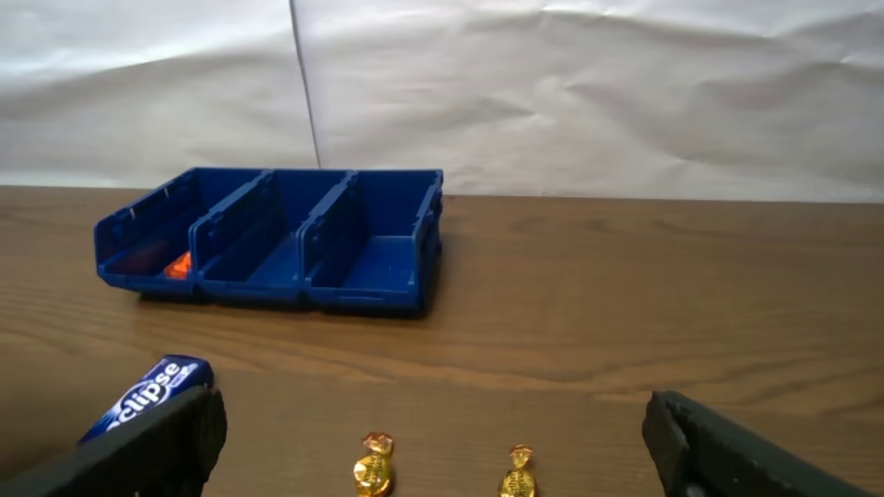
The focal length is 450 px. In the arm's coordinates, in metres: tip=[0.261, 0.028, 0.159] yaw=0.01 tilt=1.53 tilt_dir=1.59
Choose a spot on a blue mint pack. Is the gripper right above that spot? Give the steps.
Blue mint pack: pixel (183, 372)
Spot straight below the gripper: below the picture
Offset right in the picture ≈ -0.190 m
Offset up in the picture ≈ 0.155 m
Picture right, in the arm's axes = (cos(yaw), sin(yaw)) = (cos(0.01), sin(0.01)) = (1.000, 0.010)
Picture up, in the arm's axes = (-sin(yaw), cos(yaw)) = (-0.010, 1.000)
Move = offset right × picture right + offset up × picture up = -0.190 × (1.000, 0.010) + 0.155 × (-0.010, 1.000) = (-0.192, 0.153) m
New position = tip + move = (0.261, 0.028) + (-0.192, 0.153) = (0.069, 0.181) m
Distance to move = √((-0.192)² + 0.153²) = 0.246 m
Lined up (within 0.02 m)? 0.246 ≥ 0.02, so no
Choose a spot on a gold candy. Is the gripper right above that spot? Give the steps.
Gold candy: pixel (373, 470)
Spot straight below the gripper: below the picture
Offset right in the picture ≈ -0.048 m
Offset up in the picture ≈ 0.089 m
Picture right, in the arm's axes = (cos(yaw), sin(yaw)) = (cos(0.01), sin(0.01)) = (1.000, 0.010)
Picture up, in the arm's axes = (-sin(yaw), cos(yaw)) = (-0.010, 1.000)
Move = offset right × picture right + offset up × picture up = -0.048 × (1.000, 0.010) + 0.089 × (-0.010, 1.000) = (-0.049, 0.089) m
New position = tip + move = (0.261, 0.028) + (-0.049, 0.089) = (0.212, 0.117) m
Distance to move = √((-0.049)² + 0.089²) = 0.102 m
Lined up (within 0.02 m)? 0.102 ≥ 0.02, so no
